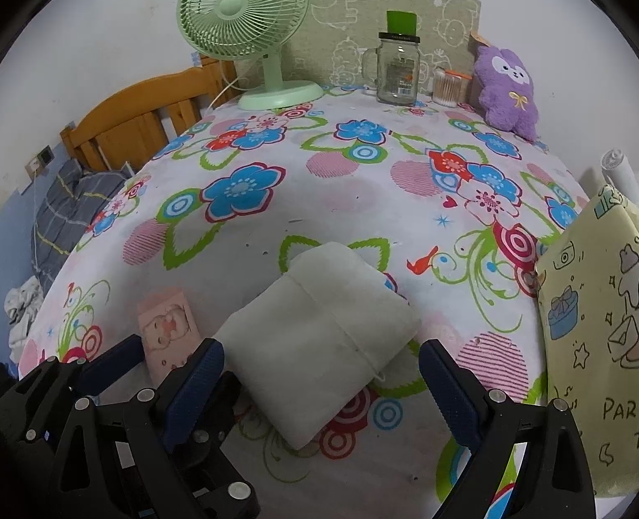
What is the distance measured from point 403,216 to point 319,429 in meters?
0.16

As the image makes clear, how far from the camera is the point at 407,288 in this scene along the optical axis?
15.1cm

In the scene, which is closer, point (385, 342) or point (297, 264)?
point (385, 342)

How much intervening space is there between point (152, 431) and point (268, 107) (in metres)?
0.47

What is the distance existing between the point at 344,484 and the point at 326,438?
0.03m

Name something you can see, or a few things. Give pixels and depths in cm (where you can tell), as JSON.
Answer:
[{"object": "purple plush toy", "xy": [509, 90]}, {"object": "pink pack", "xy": [165, 331], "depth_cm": 12.6}, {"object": "yellow cartoon-print bag", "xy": [604, 318]}, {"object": "folded white cloth", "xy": [318, 343], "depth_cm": 11.2}, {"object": "glass jar mug", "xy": [398, 70]}, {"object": "green fan", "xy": [244, 24]}]

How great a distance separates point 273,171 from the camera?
24.5 centimetres

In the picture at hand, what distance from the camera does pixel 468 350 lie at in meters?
0.12

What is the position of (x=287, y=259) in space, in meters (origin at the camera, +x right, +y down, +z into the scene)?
(-0.021, 0.000, 0.171)

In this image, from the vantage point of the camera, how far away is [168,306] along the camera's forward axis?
136mm

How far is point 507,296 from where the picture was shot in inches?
5.50

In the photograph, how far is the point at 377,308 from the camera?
0.12m

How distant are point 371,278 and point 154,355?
12.9 centimetres

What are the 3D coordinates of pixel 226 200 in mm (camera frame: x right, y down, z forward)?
(-85, -55, 221)

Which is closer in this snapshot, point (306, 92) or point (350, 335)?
point (350, 335)

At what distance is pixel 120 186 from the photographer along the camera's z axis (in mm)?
633

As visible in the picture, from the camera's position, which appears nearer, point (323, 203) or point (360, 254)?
point (360, 254)

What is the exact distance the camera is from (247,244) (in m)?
0.18
